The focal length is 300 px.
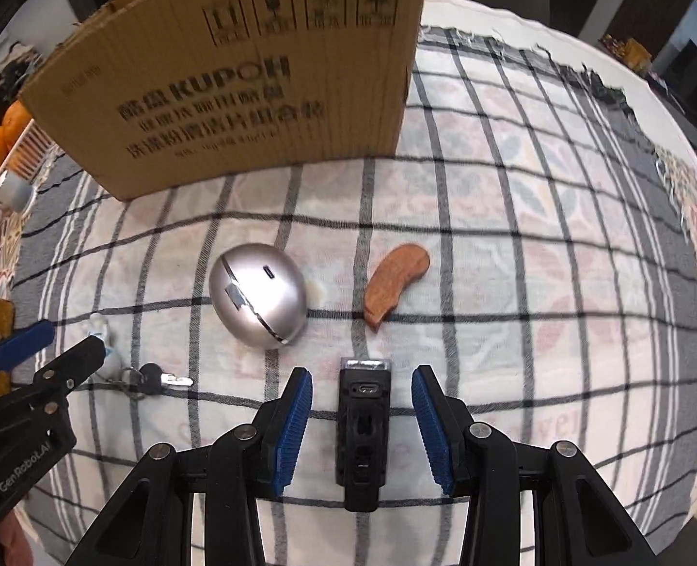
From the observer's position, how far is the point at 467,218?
0.188 metres

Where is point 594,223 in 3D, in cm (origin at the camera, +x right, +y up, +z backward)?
(20.8, 5.4, -18.8)

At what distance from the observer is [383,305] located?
0.162 m

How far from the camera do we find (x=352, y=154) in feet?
0.640

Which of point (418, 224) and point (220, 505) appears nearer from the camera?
point (220, 505)

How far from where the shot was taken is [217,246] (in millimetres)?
186

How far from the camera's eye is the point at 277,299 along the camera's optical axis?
14.8 centimetres

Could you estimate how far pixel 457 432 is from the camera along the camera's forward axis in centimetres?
7.7

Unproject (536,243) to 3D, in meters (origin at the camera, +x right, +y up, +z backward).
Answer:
(0.134, 0.030, -0.183)

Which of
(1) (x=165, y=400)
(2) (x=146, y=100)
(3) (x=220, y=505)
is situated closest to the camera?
(3) (x=220, y=505)

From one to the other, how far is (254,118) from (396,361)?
163 millimetres

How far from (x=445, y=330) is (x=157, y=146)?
217 mm

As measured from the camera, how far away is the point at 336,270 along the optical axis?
0.587 feet

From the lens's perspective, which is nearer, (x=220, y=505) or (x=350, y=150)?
(x=220, y=505)

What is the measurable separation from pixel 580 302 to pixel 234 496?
23.2 centimetres

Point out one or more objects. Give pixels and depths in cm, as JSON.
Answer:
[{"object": "silver egg-shaped gadget", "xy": [258, 299], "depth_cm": 14.6}, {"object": "checked cloth", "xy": [550, 255], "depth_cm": 18.0}]

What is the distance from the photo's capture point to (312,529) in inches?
5.30

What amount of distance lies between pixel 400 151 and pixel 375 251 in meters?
0.084
